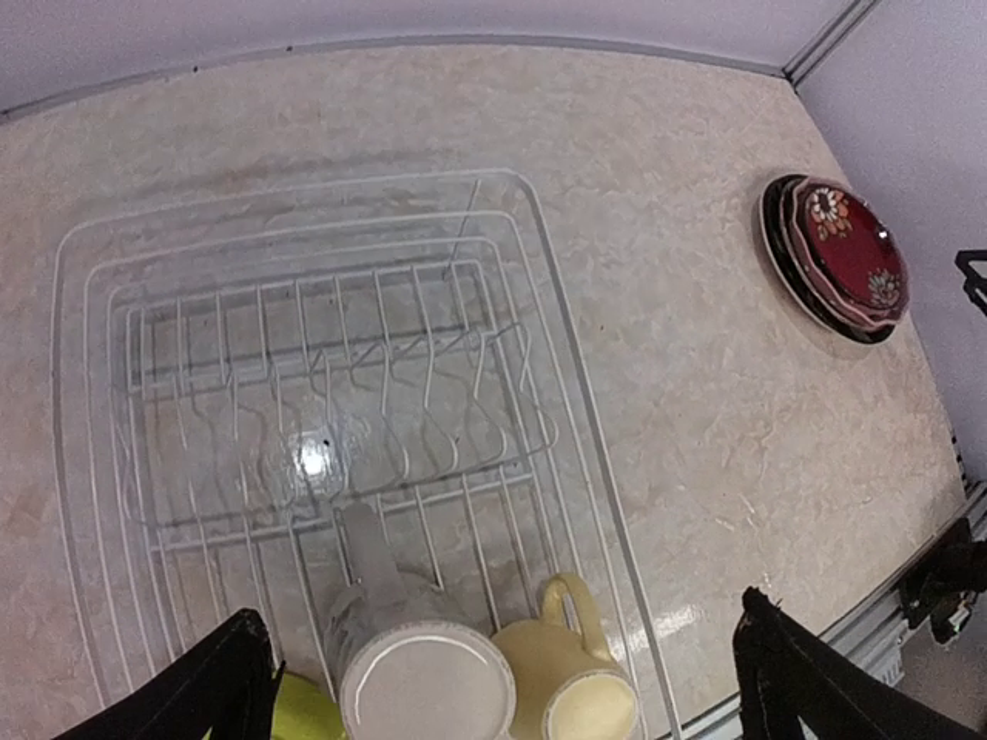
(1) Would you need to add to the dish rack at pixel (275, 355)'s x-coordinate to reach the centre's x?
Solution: Yes
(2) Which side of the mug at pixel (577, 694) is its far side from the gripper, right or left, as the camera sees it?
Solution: Right
